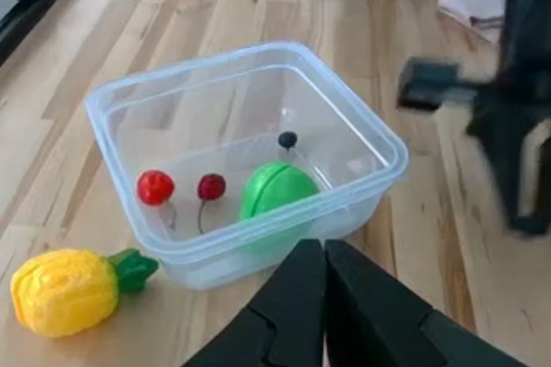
Q1. Suppose something hits the yellow fruit near [67, 286] on the side opposite the tiny red cherry near [155, 186]. Does the yellow fruit near [67, 286] move left or right in the image?
A1. Right.

Q2. If a detector's box slid from the tiny red cherry near [155, 186] onto the yellow fruit near [67, 286] by mistake, did it slide right or left?
A2. Left.

